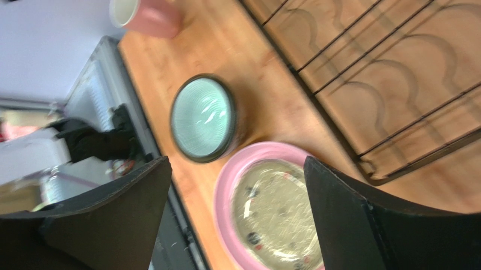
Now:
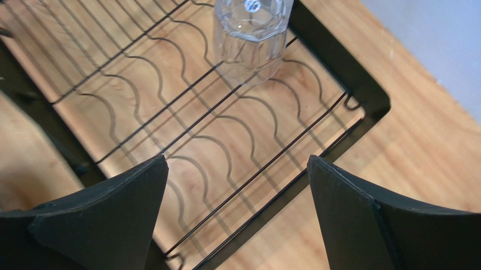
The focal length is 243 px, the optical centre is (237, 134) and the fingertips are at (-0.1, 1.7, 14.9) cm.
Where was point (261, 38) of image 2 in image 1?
out of view
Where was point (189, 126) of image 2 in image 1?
[398, 25]
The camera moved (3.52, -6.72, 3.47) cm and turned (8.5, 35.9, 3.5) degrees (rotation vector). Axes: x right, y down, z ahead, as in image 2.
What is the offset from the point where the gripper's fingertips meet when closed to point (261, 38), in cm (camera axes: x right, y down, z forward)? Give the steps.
In image 1: out of view, so can't triangulate
Depth ≈ 20.6 cm
Right of the camera = (x − centre x) × depth ÷ focal length = (261 − 237) × 20.6 ÷ 243 = 2.0 cm
Down from the camera = (y − centre y) × depth ÷ focal length = (38 − 134) × 20.6 ÷ 243 = -8.1 cm
Offset = (right, down, depth) − fingertips = (2.0, -8.1, 20.6) − (-0.1, 1.7, 14.9) = (2.1, -9.8, 5.7) cm
Would the fingertips close on that exact spot? no
